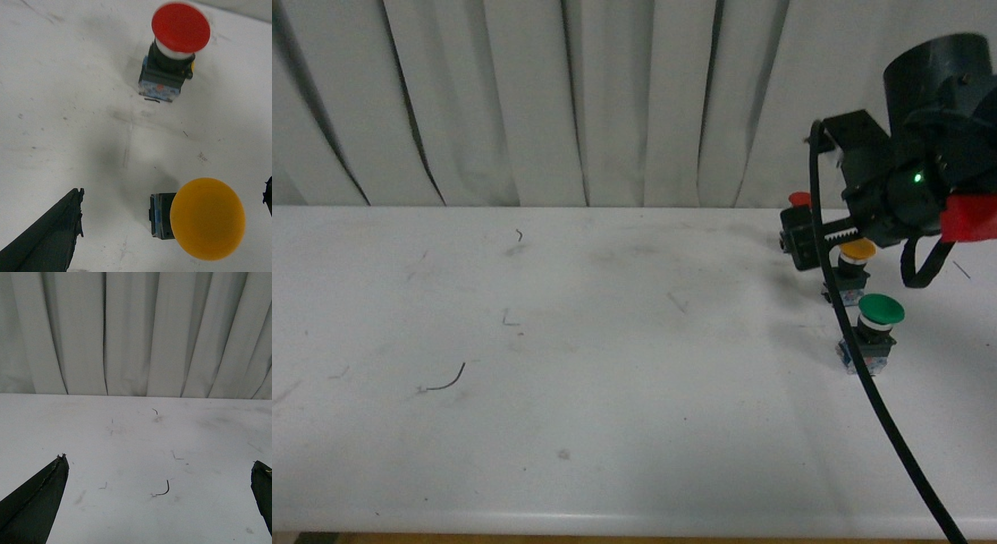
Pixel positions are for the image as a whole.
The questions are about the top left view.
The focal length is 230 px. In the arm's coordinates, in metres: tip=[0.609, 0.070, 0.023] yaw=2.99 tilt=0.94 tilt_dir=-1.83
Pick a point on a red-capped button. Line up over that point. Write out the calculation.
Red-capped button: pixel (180, 27)
Spot straight below the gripper: (139, 208)
Error right in the picture ≈ 0.013 m
Error up in the picture ≈ 0.103 m
Picture right, in the arm's axes = (cos(yaw), sin(yaw)) = (cos(2.99), sin(2.99)) = (-0.989, 0.151)
Picture up, in the arm's axes = (-sin(yaw), cos(yaw)) = (-0.151, -0.989)
Move = error right × picture right + error up × picture up = 0.013 × (-0.989, 0.151) + 0.103 × (-0.151, -0.989) = (-0.028, -0.100) m
Goal = tip + move = (0.609, 0.070) + (-0.028, -0.100) = (0.581, -0.030) m
Distance to move = √((-0.028)² + (-0.100)²) = 0.104 m
Already lined up (within 0.02 m)? 0.104 ≥ 0.02, so no
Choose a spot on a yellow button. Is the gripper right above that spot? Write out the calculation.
Yellow button: pixel (208, 217)
Spot straight below the gripper: (139, 208)
Error right in the picture ≈ 0.023 m
Error up in the picture ≈ -0.012 m
Picture right, in the arm's axes = (cos(yaw), sin(yaw)) = (cos(2.99), sin(2.99)) = (-0.989, 0.151)
Picture up, in the arm's axes = (-sin(yaw), cos(yaw)) = (-0.151, -0.989)
Move = error right × picture right + error up × picture up = 0.023 × (-0.989, 0.151) + (-0.012) × (-0.151, -0.989) = (-0.021, 0.015) m
Goal = tip + move = (0.609, 0.070) + (-0.021, 0.015) = (0.588, 0.085) m
Distance to move = √((-0.021)² + 0.015²) = 0.026 m
Lined up (within 0.02 m)? 0.026 ≥ 0.02, so no
